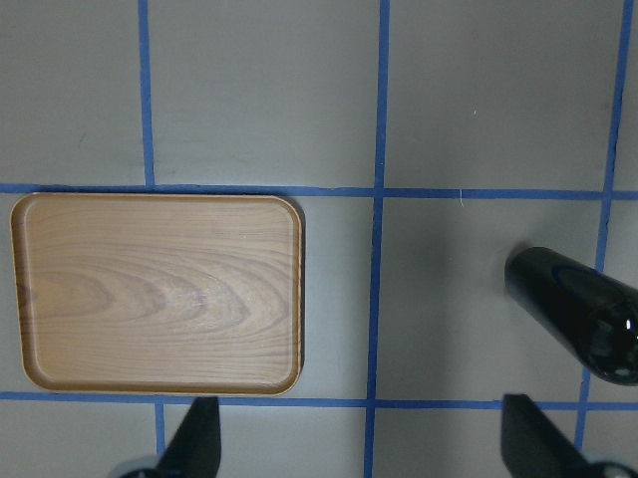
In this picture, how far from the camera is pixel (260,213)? 0.494 m
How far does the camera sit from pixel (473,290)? 0.508 m
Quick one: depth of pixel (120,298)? 0.510 m
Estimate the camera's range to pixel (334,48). 0.469 m
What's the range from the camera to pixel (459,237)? 0.499 m
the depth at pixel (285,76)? 0.473 m
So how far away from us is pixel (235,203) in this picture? 0.492 m
